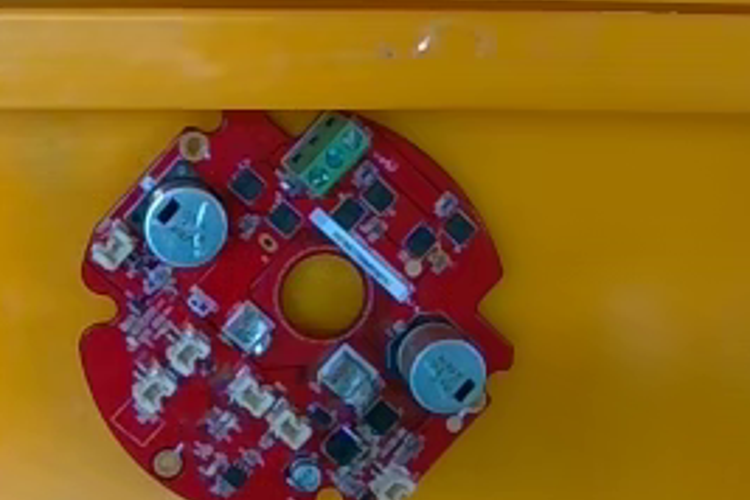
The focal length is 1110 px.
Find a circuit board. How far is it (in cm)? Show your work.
Location: (203, 369)
Opposite edges: (154, 476), (426, 159)
Size in the image = sqrt((426 - 154)**2 + (476 - 159)**2) = 418 px
Physical size ~ 9.1 cm
Depth = focal length * physical size / size in the image = 1110 * 9.1 / 418 = 24.2 cm
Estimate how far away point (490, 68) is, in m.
0.167
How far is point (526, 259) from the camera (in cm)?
24.7
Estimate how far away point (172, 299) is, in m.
0.235
